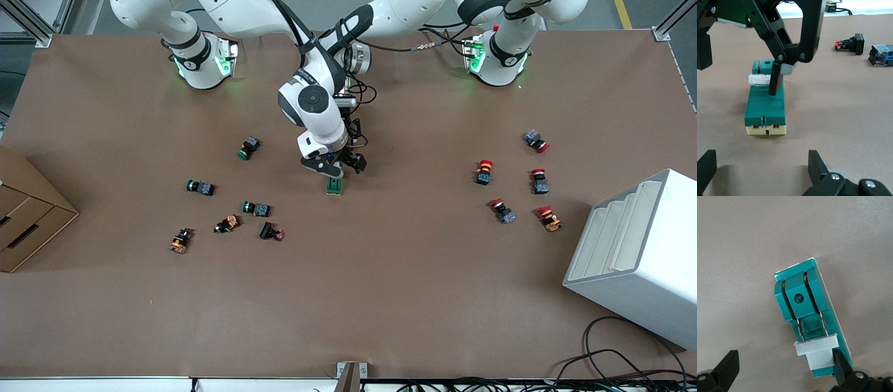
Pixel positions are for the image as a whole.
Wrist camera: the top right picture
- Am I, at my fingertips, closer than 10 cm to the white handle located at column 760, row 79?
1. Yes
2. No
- 1. Yes
